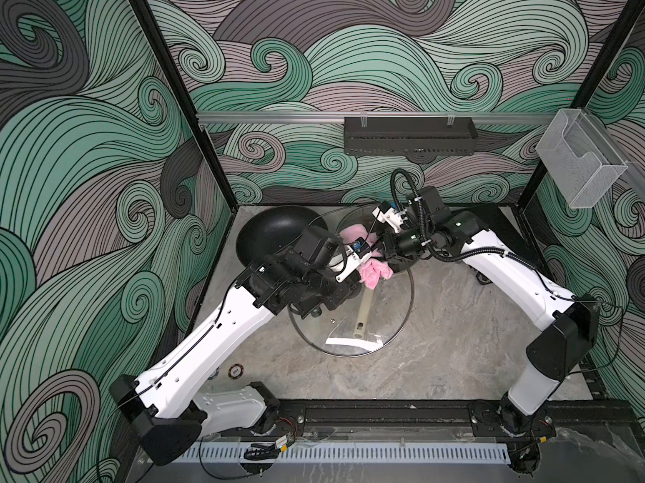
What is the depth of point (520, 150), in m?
1.090
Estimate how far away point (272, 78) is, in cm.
91.0
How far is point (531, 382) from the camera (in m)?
0.570
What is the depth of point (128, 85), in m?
0.727
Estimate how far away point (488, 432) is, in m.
0.735
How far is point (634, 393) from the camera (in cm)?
76.2
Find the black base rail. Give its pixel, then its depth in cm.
(479, 417), 73.3 cm
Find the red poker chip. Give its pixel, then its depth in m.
(235, 371), 0.826 m
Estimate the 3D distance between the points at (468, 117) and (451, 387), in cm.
79.5
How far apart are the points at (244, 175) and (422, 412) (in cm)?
99.6
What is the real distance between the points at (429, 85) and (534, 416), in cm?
88.5
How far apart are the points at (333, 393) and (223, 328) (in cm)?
49.0
